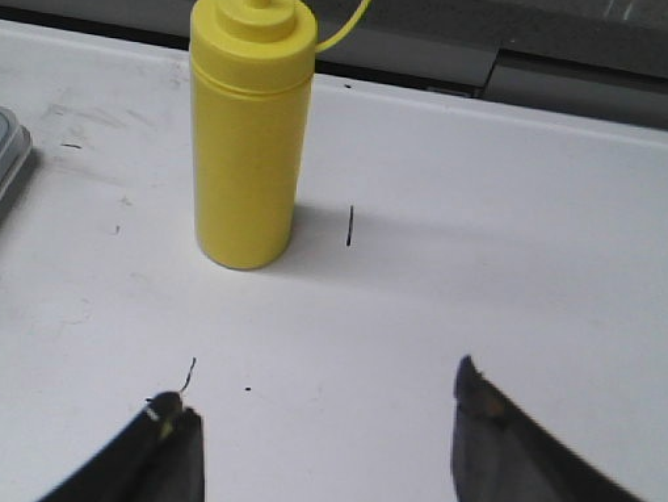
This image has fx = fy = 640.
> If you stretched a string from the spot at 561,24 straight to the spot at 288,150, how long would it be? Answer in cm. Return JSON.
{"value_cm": 27.7}
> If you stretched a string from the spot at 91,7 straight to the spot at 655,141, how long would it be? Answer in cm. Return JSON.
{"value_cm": 48.7}
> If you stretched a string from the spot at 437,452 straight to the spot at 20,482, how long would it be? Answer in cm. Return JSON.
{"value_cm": 21.8}
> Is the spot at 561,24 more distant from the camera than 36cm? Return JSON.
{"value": true}
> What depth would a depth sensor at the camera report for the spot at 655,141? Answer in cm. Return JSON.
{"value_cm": 56.5}
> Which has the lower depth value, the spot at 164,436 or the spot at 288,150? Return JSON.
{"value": "spot at 164,436"}
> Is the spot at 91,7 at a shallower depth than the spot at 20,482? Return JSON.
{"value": false}
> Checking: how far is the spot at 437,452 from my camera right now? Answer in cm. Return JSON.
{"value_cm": 36.2}
